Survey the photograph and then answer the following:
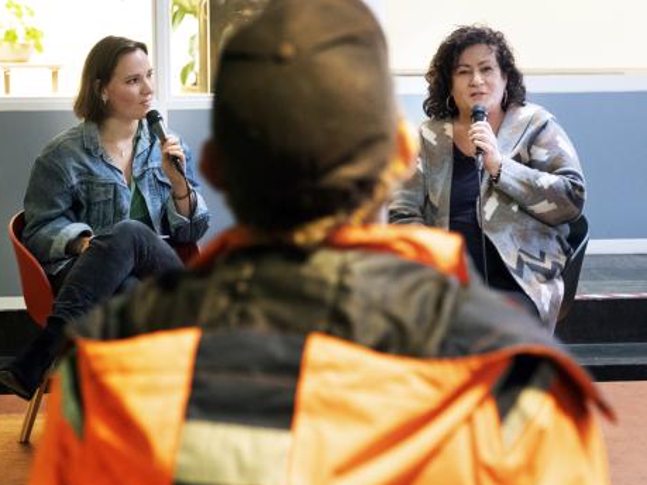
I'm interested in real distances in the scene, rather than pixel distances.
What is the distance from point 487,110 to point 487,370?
2.81 m

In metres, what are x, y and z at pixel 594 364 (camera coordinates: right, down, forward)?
(1.03, 0.47, 4.99)

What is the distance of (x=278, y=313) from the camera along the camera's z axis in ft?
3.44

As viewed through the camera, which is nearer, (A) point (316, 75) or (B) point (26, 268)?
(A) point (316, 75)

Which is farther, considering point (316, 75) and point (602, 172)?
point (602, 172)

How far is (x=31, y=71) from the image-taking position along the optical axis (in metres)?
5.14

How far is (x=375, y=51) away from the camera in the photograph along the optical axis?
107 centimetres

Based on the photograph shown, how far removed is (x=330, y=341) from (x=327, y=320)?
0.9 inches

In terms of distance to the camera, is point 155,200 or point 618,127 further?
point 618,127

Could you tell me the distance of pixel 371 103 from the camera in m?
1.04

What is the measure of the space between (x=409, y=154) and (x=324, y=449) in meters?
0.27

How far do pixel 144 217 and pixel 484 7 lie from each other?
286 centimetres

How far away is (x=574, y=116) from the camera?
6.39 metres

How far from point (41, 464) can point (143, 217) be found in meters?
2.98

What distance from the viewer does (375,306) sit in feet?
3.42

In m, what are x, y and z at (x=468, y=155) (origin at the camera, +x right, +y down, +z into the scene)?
(0.42, -0.25, 3.77)

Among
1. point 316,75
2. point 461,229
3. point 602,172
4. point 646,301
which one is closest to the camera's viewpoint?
point 316,75

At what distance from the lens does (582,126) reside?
639cm

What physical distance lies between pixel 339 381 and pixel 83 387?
0.23 m

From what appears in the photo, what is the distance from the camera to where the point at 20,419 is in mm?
4449

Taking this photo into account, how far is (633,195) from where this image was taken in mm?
6463

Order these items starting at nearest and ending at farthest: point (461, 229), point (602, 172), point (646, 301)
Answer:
point (461, 229), point (646, 301), point (602, 172)

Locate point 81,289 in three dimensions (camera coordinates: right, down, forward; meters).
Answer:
(-0.70, 0.14, 3.76)
